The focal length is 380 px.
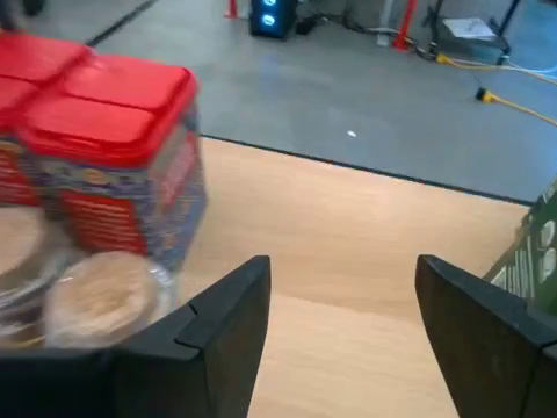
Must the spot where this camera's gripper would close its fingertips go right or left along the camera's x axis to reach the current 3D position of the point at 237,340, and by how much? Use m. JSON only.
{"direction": "left", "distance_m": 0.028}

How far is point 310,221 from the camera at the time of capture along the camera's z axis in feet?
0.728

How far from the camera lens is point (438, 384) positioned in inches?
6.31

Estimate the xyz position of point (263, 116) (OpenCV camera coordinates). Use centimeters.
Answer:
(-6.7, -46.5, 191.0)

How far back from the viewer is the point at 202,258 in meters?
0.201

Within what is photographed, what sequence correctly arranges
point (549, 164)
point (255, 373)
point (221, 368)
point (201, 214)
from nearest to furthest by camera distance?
1. point (221, 368)
2. point (255, 373)
3. point (201, 214)
4. point (549, 164)

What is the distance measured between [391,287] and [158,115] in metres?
0.138

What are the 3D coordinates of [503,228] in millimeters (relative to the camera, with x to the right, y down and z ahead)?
(142, 12, 225)

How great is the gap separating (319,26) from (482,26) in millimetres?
1193

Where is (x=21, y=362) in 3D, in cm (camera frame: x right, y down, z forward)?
(-2.3, 1.4, 3.6)

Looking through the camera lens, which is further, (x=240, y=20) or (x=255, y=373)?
(x=240, y=20)

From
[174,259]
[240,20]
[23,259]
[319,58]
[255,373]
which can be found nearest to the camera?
[255,373]

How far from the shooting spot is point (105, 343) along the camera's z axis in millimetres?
116

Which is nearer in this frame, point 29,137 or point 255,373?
point 255,373

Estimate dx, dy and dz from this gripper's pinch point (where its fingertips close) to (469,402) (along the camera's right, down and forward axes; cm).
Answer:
(2.1, 2.4, -3.0)

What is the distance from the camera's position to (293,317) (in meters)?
0.180

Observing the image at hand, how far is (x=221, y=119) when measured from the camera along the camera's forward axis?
6.121 ft

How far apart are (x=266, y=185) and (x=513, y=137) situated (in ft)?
7.126

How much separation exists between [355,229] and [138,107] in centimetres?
13.2

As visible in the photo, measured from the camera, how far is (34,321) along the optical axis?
0.456 ft

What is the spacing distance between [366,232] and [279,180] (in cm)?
6.6

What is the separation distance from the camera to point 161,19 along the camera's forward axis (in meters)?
2.541

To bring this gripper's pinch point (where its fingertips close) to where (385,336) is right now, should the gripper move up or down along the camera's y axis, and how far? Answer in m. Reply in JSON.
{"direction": "down", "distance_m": 0.042}

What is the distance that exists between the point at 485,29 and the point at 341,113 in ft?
5.019

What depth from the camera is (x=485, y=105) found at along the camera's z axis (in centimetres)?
215.4

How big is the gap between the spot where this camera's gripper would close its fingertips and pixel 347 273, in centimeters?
9.3
